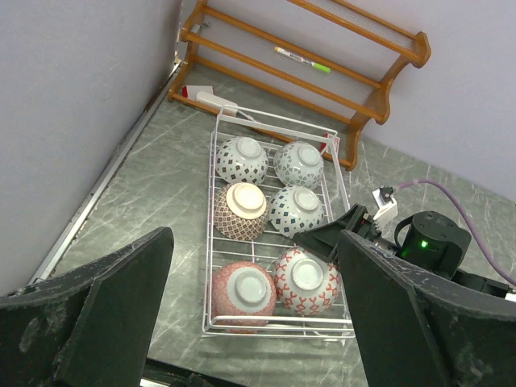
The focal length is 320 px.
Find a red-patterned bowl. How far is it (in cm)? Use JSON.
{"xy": [307, 282], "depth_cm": 49.6}
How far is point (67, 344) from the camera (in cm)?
6.6
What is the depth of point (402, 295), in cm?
8.1
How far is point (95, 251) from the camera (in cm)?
52.6
